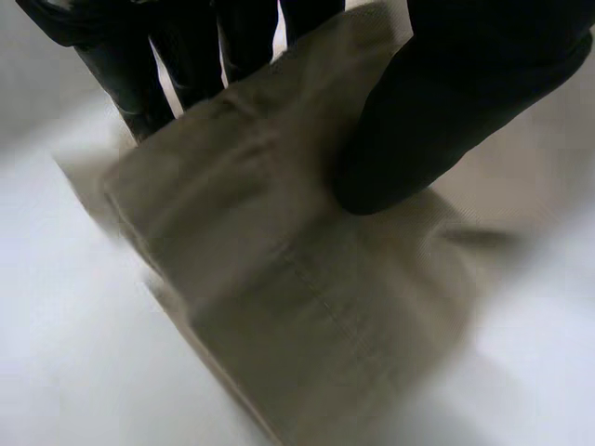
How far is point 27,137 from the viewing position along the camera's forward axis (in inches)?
24.08

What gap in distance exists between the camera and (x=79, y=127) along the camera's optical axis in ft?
2.057

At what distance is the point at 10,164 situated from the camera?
1.964 feet

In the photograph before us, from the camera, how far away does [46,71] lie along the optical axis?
59.3 centimetres

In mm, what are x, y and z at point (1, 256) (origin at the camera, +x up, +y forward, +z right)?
(-31, 366, -301)

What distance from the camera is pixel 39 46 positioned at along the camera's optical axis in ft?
1.892

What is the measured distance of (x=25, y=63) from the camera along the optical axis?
57.5cm

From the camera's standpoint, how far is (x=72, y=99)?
628mm

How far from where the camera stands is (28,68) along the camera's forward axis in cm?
57.9

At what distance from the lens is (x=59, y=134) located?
2.082 feet

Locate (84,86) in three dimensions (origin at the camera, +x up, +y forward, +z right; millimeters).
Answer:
(243, 631, -374)
